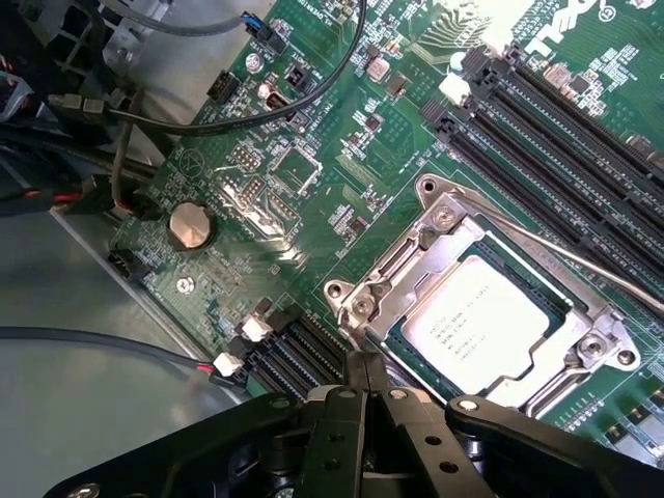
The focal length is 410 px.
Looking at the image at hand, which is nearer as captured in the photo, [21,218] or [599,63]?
[599,63]

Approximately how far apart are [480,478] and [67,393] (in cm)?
12.4

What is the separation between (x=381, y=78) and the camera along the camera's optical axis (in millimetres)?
157

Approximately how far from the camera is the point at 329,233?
16.9 centimetres

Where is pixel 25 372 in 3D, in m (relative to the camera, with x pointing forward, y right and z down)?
(0.123, -0.094, 0.036)

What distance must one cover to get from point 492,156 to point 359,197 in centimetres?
5.2

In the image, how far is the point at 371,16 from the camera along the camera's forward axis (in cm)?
15.8

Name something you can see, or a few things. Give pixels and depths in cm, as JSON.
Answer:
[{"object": "cpu", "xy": [488, 322], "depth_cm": 15.0}, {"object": "green motherboard", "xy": [310, 175], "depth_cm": 16.9}, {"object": "metal-framed socket", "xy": [421, 249], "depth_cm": 15.6}]

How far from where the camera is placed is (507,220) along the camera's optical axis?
145 millimetres

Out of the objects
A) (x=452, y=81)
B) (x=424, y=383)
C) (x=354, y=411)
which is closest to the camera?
(x=354, y=411)

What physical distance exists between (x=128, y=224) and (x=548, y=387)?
192mm

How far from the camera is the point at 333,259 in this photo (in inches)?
6.69

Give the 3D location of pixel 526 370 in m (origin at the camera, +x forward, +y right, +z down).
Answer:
(0.149, 0.072, 0.043)

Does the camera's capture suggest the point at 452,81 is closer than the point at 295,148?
Yes

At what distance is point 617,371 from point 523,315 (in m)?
0.041

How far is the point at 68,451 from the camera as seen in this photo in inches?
4.51

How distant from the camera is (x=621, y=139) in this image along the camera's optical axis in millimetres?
141

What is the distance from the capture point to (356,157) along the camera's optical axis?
0.164 m
